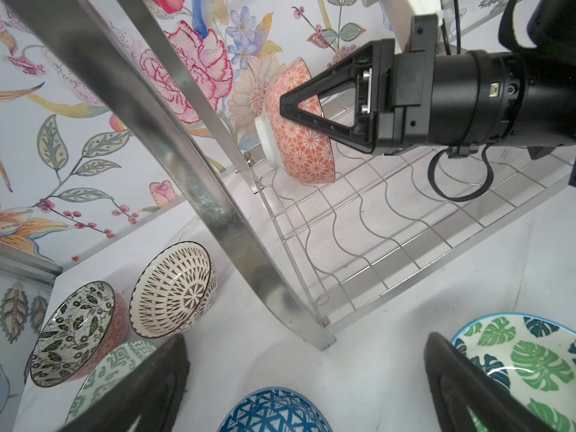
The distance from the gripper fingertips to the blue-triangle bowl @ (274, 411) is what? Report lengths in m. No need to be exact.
0.18 meters
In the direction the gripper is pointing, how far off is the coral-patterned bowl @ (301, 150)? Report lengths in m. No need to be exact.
0.15 meters
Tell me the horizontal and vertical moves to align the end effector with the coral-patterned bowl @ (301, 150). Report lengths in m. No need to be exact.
left 0.00 meters; up 0.04 meters
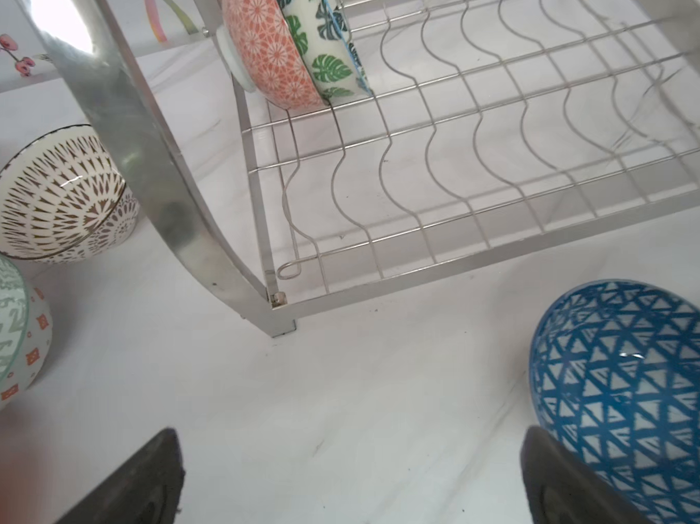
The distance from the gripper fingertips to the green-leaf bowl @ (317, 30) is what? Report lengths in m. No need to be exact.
0.23 meters
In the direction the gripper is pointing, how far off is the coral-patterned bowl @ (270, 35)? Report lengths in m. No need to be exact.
0.20 meters
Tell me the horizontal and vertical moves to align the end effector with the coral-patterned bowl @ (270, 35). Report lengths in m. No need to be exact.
left 0.05 meters; up 0.10 meters
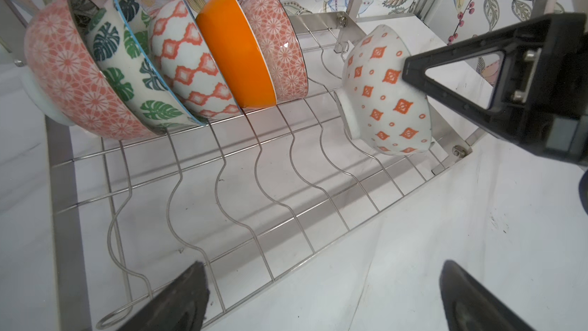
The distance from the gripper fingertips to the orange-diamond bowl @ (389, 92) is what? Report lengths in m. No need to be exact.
0.13 meters
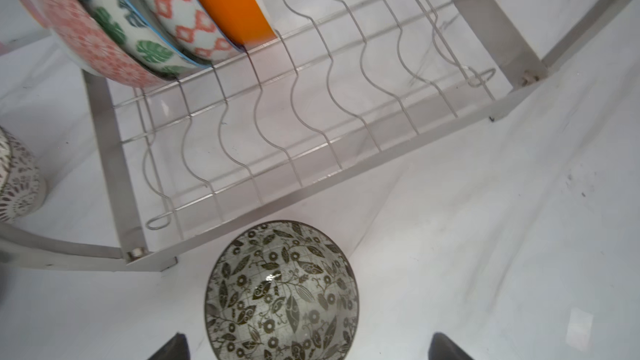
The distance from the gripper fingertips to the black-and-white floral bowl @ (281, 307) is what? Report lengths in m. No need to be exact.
0.15 meters
